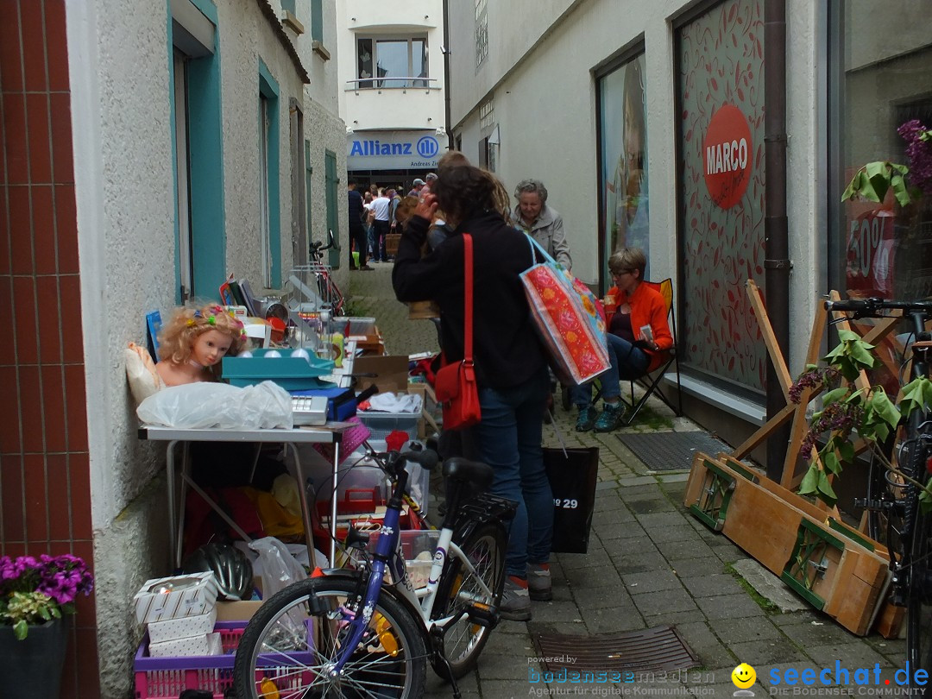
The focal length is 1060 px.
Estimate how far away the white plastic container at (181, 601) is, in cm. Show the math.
Endpoints: (134, 604), (217, 590)
Actual span ≈ 28.2 cm
Span in pixels = sqrt((217 - 134)^2 + (604 - 590)^2) = 84 px
Depth = focal length * actual span / span in pixels = 1060 * 28.2 / 84 = 355.9 cm
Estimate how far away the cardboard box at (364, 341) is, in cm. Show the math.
Endpoints: (349, 340), (384, 340)
Actual span ≈ 23.8 cm
Span in pixels = 384 - 349 = 35 px
Depth = focal length * actual span / span in pixels = 1060 * 23.8 / 35 = 720.8 cm
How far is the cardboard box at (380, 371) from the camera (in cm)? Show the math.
Endpoints: (352, 373), (408, 373)
Actual span ≈ 33.9 cm
Span in pixels = 408 - 352 = 56 px
Depth = focal length * actual span / span in pixels = 1060 * 33.9 / 56 = 641.7 cm
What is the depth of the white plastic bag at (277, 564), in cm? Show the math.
Endpoints: (254, 540), (270, 597)
Actual span ≈ 22.5 cm
Span in pixels = sqrt((270 - 254)^2 + (597 - 540)^2) = 59 px
Depth = focal length * actual span / span in pixels = 1060 * 22.5 / 59 = 404.2 cm
